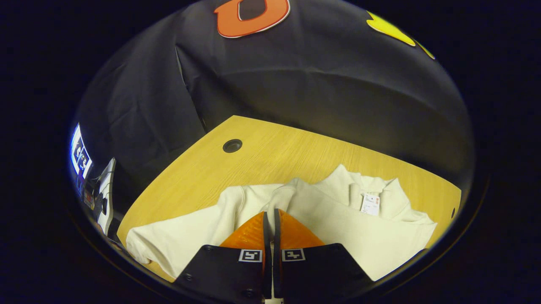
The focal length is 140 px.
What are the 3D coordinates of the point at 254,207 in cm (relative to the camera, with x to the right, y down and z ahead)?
(-2.9, 10.1, 21.4)

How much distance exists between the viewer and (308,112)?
339 mm

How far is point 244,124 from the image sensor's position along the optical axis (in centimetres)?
44.0

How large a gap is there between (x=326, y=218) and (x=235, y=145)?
305 millimetres

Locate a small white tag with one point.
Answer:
(370, 203)

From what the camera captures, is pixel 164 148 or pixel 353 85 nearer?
pixel 353 85

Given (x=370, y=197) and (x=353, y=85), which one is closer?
(x=370, y=197)

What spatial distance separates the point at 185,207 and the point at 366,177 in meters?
0.397

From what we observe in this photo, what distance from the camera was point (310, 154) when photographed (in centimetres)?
30.1

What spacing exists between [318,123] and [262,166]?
0.201 metres

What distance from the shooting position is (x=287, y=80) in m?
0.298

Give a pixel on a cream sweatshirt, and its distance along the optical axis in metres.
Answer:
(338,223), 0.158 metres

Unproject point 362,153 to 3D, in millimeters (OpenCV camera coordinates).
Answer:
(223, -6, 276)

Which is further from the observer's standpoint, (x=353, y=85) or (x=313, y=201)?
(x=353, y=85)

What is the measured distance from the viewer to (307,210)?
0.176 m

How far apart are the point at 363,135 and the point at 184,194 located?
1.570 ft

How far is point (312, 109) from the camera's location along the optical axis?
32.5 centimetres

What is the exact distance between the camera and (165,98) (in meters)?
0.437

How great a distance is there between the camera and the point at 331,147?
1.006 feet

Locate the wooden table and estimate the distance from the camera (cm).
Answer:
(270, 156), 31.6 cm
